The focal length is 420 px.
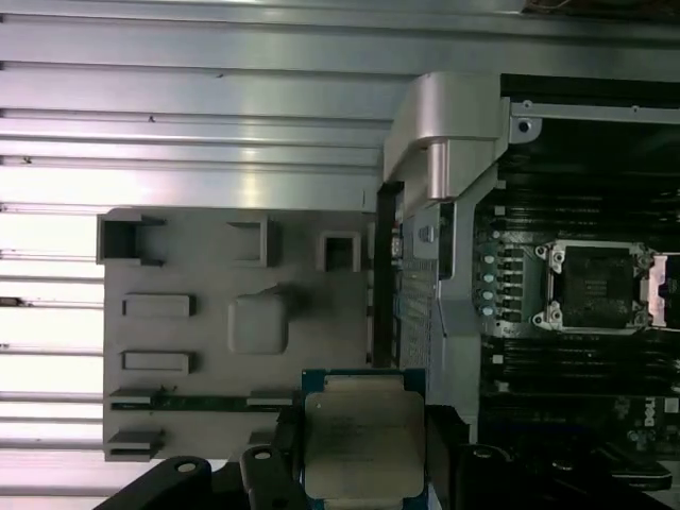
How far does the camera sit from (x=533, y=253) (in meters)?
0.34

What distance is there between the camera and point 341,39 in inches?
13.69

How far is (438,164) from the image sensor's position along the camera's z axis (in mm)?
195

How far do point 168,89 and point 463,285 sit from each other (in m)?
0.29

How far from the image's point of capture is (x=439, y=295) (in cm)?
20.3

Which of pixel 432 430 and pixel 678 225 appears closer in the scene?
pixel 432 430

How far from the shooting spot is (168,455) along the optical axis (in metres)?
0.34

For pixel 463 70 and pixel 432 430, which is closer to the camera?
pixel 432 430

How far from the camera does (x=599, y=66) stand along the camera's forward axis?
36.1 centimetres

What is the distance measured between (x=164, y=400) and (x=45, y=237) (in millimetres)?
168

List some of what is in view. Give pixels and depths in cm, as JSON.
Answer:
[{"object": "cpu", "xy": [361, 440], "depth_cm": 14.9}]

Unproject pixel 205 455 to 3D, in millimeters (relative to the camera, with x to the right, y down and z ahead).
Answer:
(-110, 160, 345)

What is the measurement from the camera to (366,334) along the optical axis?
34.5cm

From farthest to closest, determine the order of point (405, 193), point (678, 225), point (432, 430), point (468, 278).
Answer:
point (678, 225) > point (405, 193) > point (468, 278) > point (432, 430)

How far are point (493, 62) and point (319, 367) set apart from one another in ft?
0.97

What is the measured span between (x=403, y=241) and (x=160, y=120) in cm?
22.3

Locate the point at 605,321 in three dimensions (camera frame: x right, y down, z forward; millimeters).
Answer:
(218, 49, 341)

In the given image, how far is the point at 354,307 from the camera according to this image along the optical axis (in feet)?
1.13
